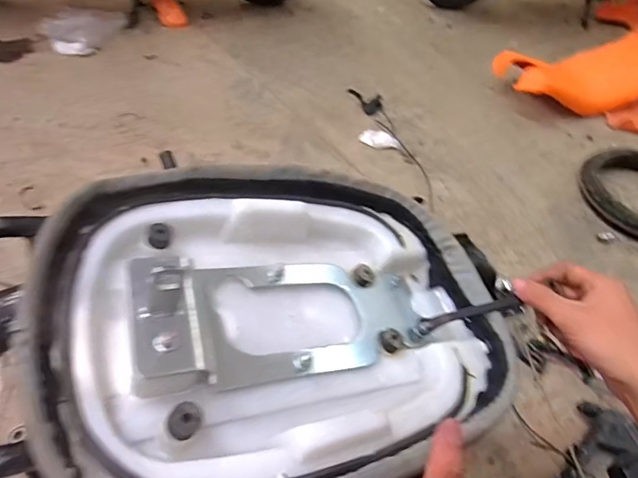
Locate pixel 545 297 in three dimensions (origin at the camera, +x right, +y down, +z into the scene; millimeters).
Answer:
(202, 51, 406)

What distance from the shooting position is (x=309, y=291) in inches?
15.96

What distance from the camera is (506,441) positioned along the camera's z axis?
2.797 feet

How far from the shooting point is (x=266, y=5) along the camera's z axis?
1906mm

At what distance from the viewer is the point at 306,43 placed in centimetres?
175.2

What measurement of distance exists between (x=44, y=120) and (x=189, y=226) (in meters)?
1.219

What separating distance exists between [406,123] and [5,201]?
1102mm

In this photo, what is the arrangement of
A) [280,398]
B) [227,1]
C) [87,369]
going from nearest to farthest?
1. [87,369]
2. [280,398]
3. [227,1]

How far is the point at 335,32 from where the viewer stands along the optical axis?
5.981ft

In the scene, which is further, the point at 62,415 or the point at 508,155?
the point at 508,155

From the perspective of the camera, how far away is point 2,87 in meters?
1.430

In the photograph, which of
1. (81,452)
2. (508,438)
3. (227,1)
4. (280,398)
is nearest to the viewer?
(81,452)

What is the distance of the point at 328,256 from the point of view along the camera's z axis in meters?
0.445

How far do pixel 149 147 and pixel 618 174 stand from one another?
1341 mm

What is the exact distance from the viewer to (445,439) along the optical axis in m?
0.299

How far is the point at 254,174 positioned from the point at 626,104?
1485 mm

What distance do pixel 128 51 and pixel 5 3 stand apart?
63.3 cm

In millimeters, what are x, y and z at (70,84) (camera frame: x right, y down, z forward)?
(-778, -486, 1450)

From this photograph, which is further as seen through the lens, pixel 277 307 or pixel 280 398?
pixel 277 307

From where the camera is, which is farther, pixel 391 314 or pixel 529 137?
pixel 529 137

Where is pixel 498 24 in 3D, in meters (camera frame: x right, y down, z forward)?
(0.764, -0.915, 1.895)

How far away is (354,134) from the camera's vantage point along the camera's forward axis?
139.1 centimetres

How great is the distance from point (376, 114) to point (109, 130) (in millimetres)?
802
